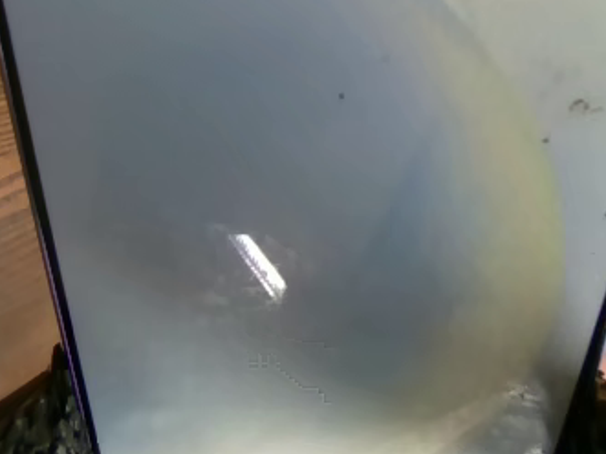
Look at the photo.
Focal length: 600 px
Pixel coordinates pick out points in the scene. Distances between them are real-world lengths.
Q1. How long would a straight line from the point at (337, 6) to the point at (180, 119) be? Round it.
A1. Roughly 2 centimeters in a straight line.

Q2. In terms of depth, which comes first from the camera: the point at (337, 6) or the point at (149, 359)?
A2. It looks like the point at (337, 6) is nearer.

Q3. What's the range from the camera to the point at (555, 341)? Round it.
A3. 8 centimeters or so.

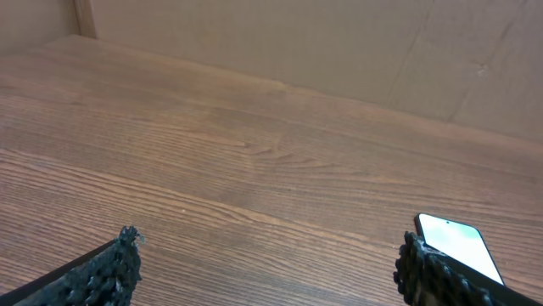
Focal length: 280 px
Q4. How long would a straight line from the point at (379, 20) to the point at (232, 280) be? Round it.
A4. Roughly 51 centimeters in a straight line.

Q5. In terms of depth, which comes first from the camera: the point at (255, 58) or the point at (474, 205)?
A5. It looks like the point at (474, 205) is nearer.

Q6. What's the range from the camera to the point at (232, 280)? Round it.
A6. 24 centimeters or so.

